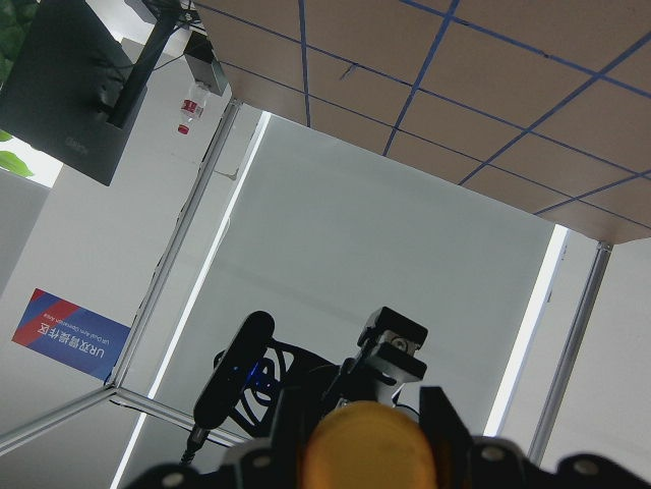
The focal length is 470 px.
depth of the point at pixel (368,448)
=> 0.13m
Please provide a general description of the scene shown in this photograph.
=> The photograph appears upside down and shows an indoor robot workspace with pale walls, metal framing and a brown surface marked with a grid of blue lines. A black monitor, a clear bottle with a red label and some green leaves are visible on one side, along with a blue and red sign. Black robotic equipment and a blurred gripper occupy the foreground.
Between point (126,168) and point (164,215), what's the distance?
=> 0.33m
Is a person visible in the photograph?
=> No, no person is visible.
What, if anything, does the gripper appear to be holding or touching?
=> A rounded orange object
